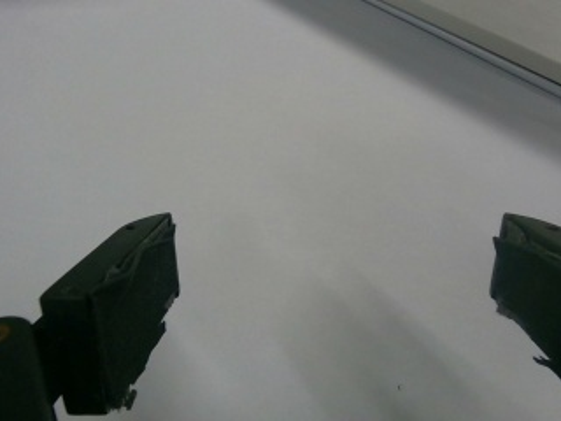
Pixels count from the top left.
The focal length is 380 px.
further back: the point at x=460, y=397 or the point at x=137, y=144 = The point at x=137, y=144.
the point at x=344, y=162 depth from viewpoint = 18cm.
the point at x=272, y=207 vs the point at x=56, y=330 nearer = The point at x=56, y=330.
extra depth of the point at x=4, y=292 over the point at x=374, y=325 = 2cm.
